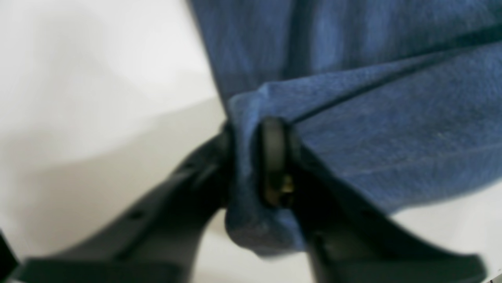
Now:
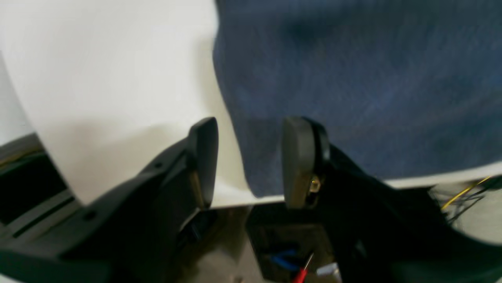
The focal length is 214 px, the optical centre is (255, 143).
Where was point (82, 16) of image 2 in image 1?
[81, 177]
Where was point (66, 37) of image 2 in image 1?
[60, 190]
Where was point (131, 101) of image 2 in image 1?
hidden
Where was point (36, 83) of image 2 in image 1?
[15, 223]
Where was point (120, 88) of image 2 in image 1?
hidden
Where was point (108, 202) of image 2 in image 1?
on the gripper
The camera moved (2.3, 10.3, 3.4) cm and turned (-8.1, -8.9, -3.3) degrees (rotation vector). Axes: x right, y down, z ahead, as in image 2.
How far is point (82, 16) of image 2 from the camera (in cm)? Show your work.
In image 1: (81, 177)
Lens distortion: small
Corrected for the turn = (81, 177) rotated by (8.1, 8.9, 3.3) degrees = (131, 136)
Disparity in y = 136 - 16 = 120 px
Pixels from centre = 136 - 143 = -7 px
Depth = (focal length * move down - pixels from centre * move ahead) / disparity = (214 * 10.3 - (-7) * 3.4) / 120 = (2204.2 - (-23.8)) / 120 = 2228 / 120 = 18.6 cm
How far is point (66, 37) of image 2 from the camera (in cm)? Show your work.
In image 1: (60, 190)
Lens distortion: small
Corrected for the turn = (60, 190) rotated by (8.1, 8.9, 3.3) degrees = (115, 147)
Disparity in y = 147 - 37 = 110 px
Pixels from centre = 147 - 143 = 4 px
Depth = (focal length * move down - pixels from centre * move ahead) / disparity = (214 * 10.3 - 4 * 3.4) / 110 = (2204.2 - 13.6) / 110 = 2190.6 / 110 = 19.9 cm
